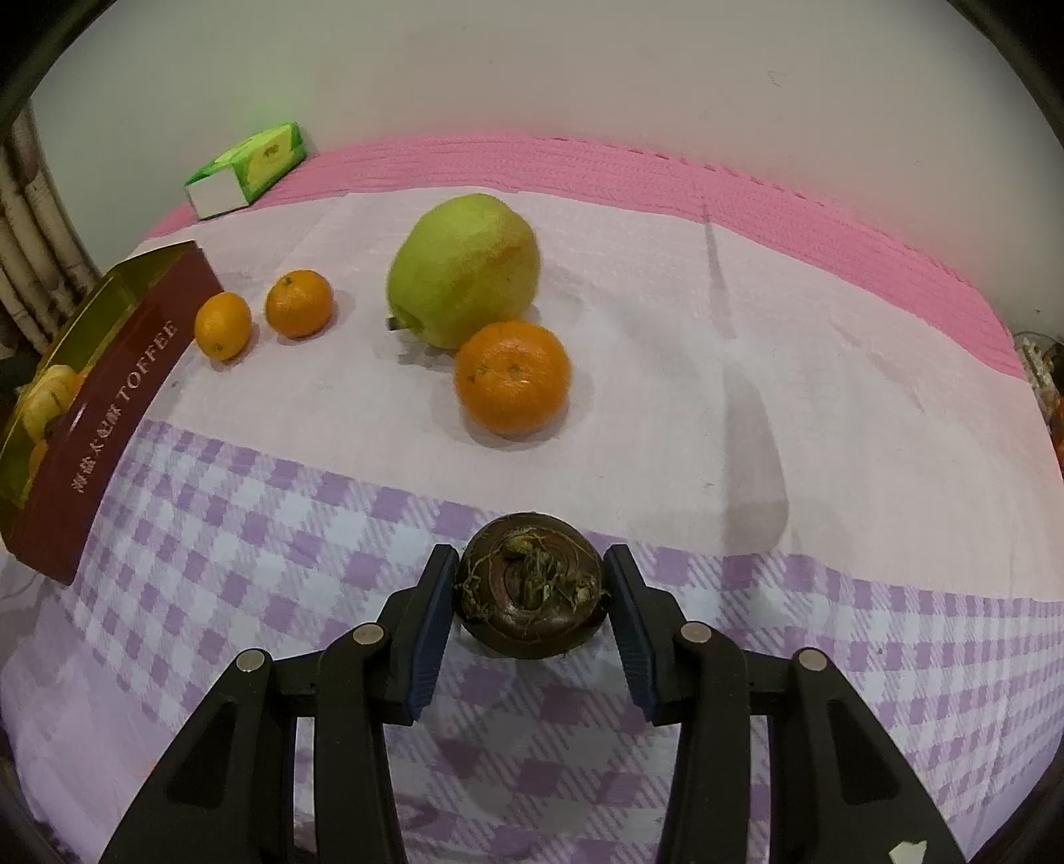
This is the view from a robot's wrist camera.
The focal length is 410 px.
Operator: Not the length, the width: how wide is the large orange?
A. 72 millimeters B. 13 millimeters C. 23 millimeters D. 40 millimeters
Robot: D.
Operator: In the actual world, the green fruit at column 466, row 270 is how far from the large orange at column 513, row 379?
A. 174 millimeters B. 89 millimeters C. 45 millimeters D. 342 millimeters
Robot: C.
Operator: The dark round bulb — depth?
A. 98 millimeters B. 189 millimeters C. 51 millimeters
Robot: A.
